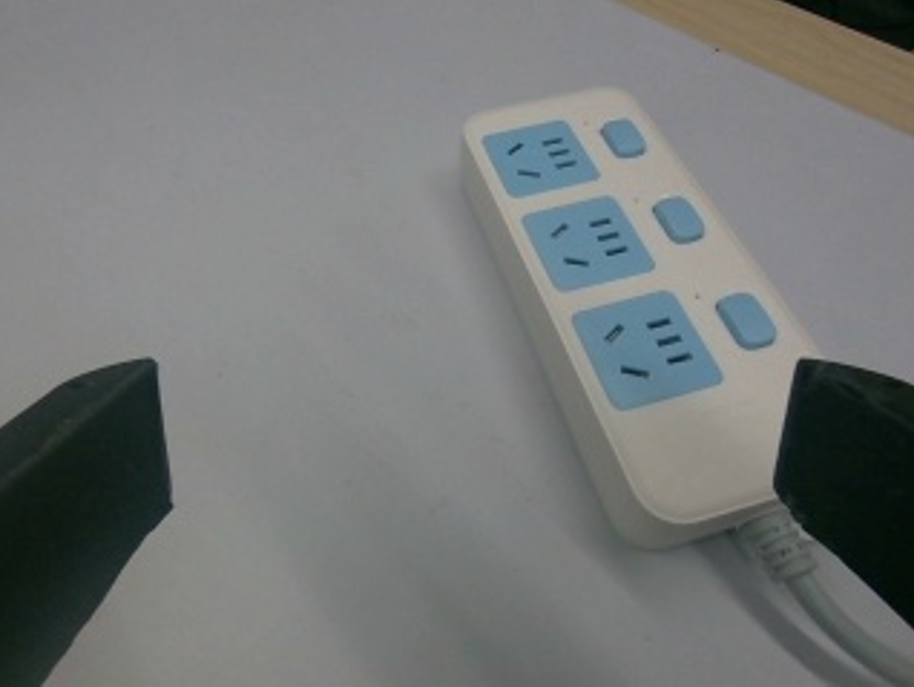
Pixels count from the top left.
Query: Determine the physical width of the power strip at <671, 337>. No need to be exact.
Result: Around 7 cm, I'd say.
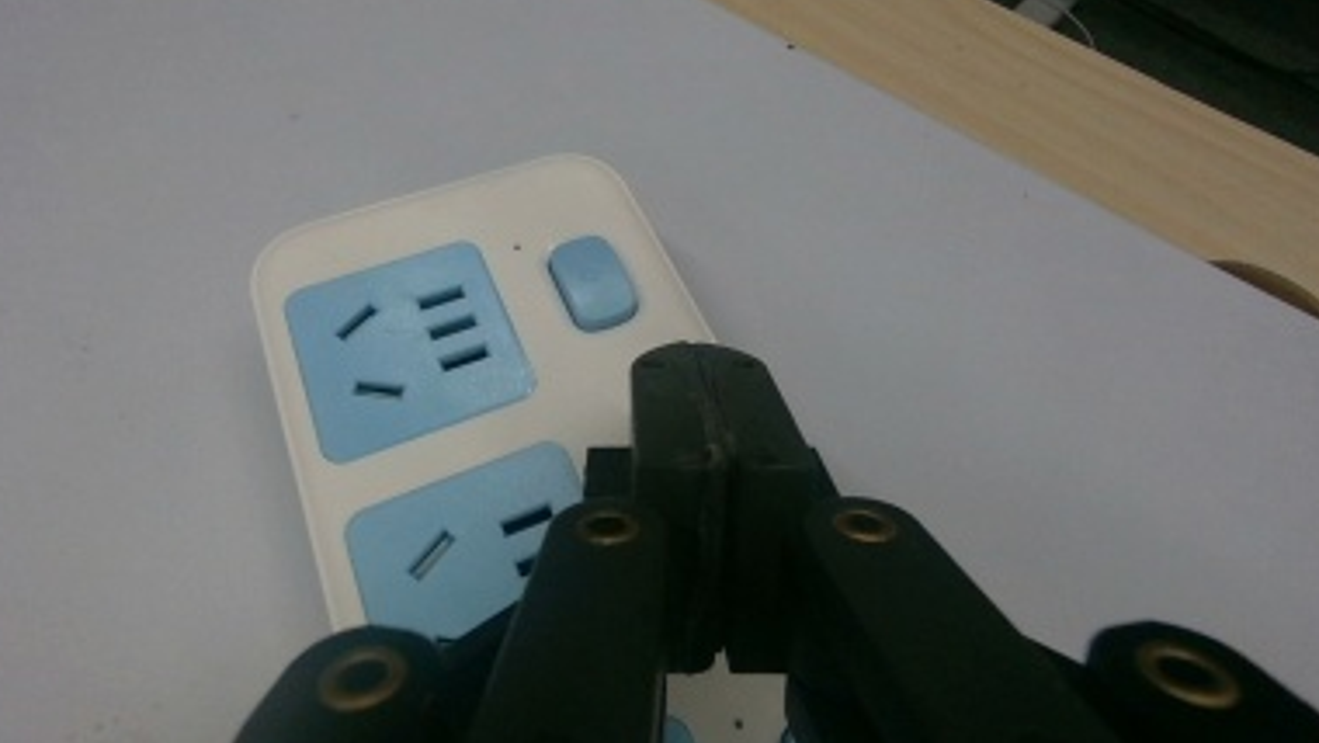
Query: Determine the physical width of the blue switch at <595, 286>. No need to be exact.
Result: Around 1 cm, I'd say.
